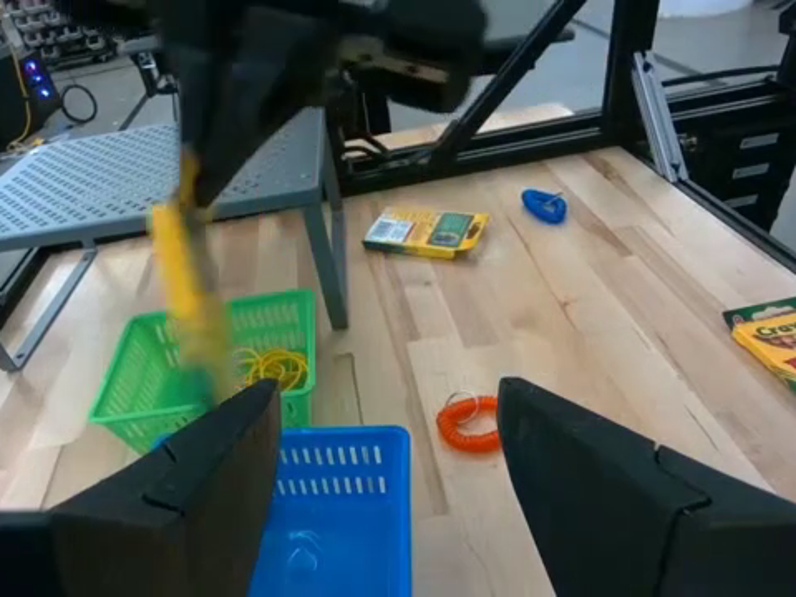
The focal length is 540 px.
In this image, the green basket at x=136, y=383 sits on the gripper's left.
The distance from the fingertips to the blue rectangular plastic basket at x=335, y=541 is 23.7 cm.
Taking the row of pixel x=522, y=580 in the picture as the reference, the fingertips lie above it.
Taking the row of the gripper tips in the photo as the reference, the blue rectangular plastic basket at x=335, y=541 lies below it.
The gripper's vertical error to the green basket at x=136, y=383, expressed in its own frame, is 14.0 cm down.
